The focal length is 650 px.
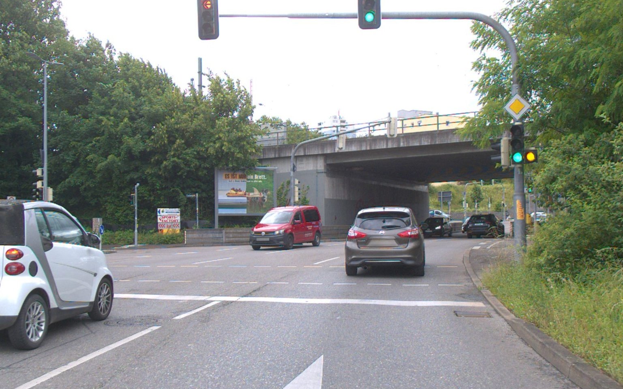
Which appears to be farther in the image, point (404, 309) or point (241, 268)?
point (241, 268)

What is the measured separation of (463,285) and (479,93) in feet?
18.0

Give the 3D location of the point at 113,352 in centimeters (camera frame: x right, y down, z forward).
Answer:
(-205, 156, 669)

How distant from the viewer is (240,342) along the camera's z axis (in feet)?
23.9

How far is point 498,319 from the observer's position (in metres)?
8.87

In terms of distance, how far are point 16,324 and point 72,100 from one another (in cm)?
4098

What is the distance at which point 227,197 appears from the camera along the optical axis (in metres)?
39.6

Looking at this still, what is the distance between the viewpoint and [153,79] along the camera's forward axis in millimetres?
42683

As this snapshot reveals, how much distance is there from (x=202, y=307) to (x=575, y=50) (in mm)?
9078

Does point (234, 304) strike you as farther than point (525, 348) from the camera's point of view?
Yes

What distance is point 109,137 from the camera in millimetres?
39275

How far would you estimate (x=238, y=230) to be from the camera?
36701mm

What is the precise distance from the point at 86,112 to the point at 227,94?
964cm

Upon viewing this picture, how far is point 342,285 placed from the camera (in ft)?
42.2

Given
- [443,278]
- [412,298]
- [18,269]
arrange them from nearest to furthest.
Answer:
[18,269] → [412,298] → [443,278]

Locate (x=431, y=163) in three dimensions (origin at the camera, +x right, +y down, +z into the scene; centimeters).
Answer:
(859, -212, 4716)

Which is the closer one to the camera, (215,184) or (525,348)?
(525,348)

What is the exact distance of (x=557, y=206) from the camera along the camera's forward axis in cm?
1187

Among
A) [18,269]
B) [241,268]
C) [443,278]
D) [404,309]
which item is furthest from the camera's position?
[241,268]

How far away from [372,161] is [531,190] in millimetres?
33149

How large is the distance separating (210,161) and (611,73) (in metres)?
28.3

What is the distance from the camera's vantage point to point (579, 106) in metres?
13.5

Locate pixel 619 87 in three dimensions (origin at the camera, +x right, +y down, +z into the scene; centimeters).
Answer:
(546, -181, 1180)
